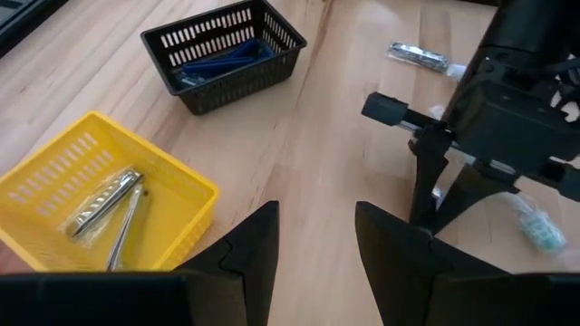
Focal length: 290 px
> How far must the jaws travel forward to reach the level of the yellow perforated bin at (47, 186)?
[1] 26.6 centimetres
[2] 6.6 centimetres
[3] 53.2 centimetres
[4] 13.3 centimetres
4
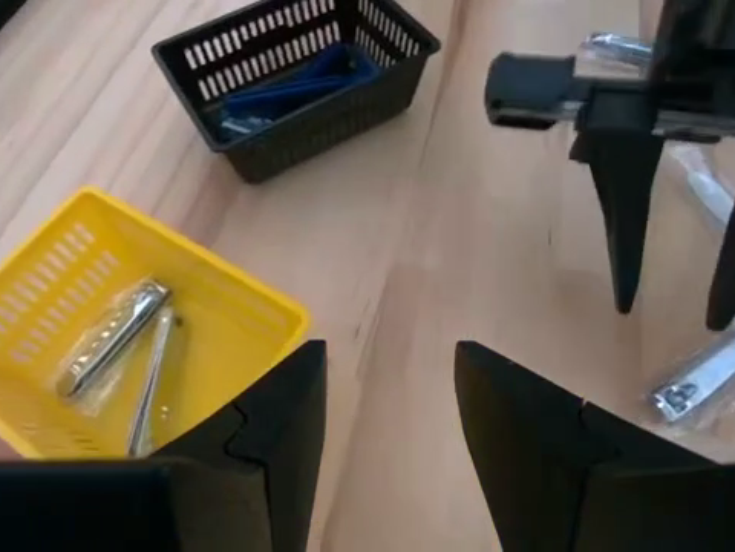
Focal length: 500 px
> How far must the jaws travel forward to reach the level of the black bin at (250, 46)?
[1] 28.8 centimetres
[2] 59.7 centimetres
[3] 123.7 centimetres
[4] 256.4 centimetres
1
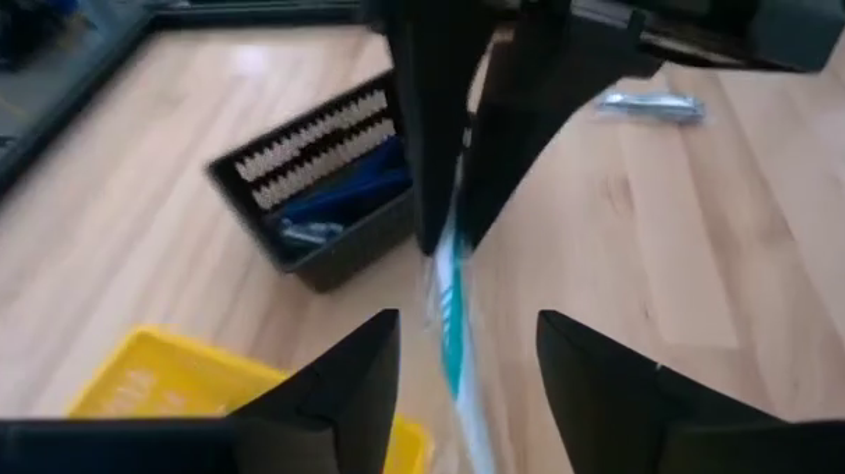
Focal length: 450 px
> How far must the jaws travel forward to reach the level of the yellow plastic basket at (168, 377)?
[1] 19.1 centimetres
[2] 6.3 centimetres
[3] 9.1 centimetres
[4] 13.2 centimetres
3
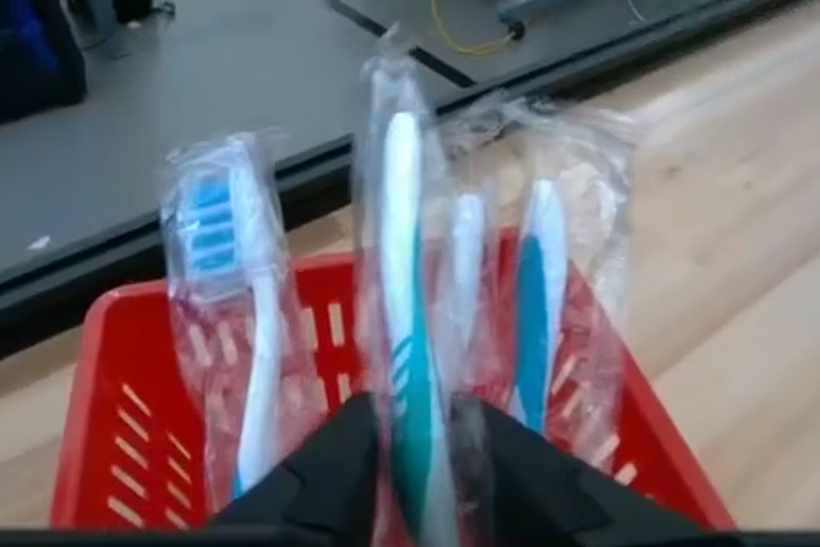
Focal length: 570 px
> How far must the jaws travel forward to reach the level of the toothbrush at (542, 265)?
2.4 centimetres
